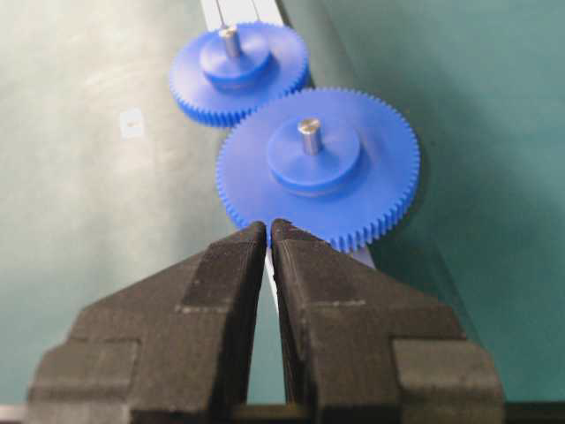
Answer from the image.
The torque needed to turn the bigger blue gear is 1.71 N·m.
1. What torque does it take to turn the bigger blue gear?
1.71 N·m
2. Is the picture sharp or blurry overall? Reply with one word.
Blurry
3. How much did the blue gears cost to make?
The photo can't tell me what the gears cost.
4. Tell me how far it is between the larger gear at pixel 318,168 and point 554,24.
~26.2 cm
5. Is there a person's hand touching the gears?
No, there's no hand in view.
